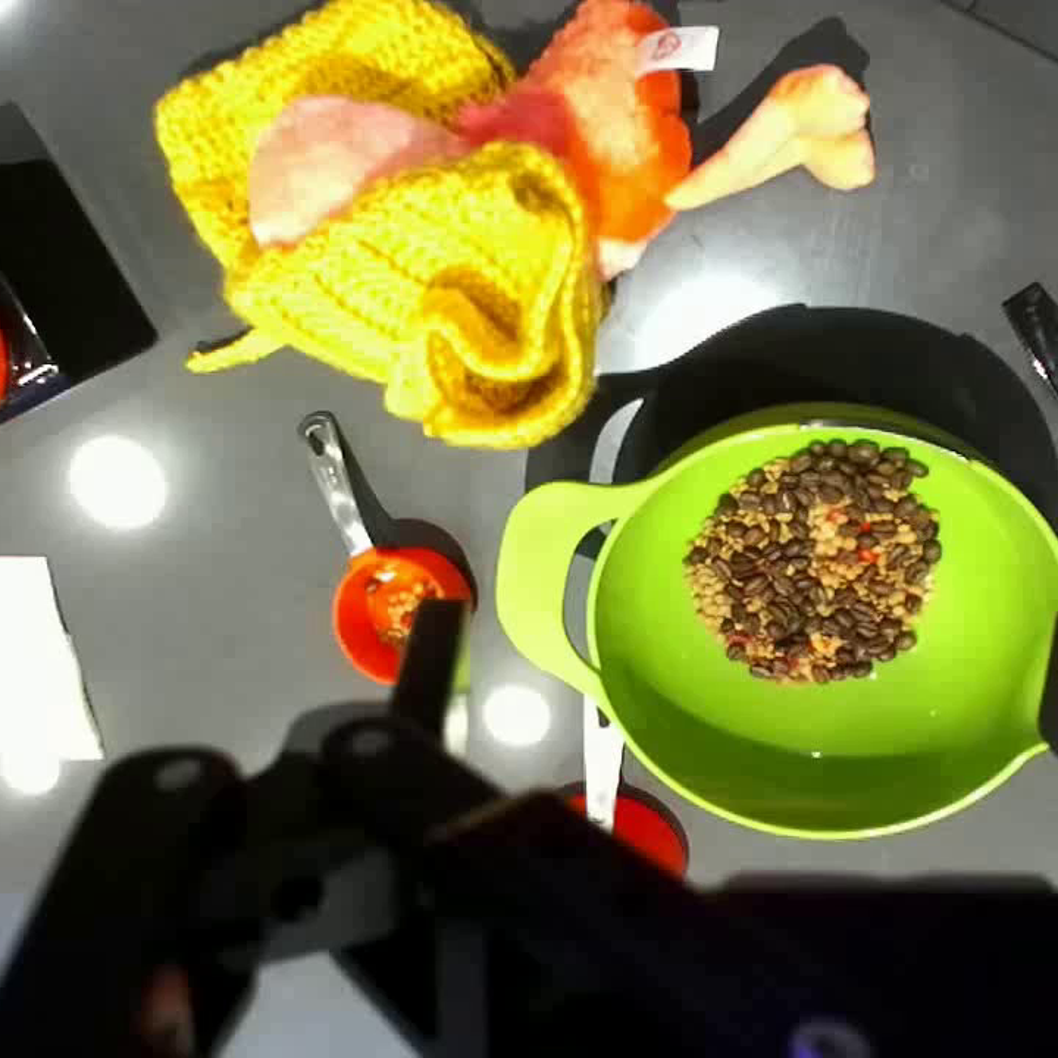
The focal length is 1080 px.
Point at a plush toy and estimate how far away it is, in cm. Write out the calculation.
Location: (423, 196)
Endpoints: (515, 81), (515, 447)
Apparent size = 447 - 81 = 366 px
Actual size ~ 13.1 cm
Depth = focal length * actual size / apparent size = 1080 * 13.1 / 366 = 38.7 cm
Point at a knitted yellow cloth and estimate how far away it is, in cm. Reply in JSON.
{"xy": [437, 291], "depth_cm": 38.8}
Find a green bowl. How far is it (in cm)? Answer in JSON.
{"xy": [848, 758], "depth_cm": 49.8}
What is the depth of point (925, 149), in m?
0.423
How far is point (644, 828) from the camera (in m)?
0.570
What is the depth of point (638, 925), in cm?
8.2
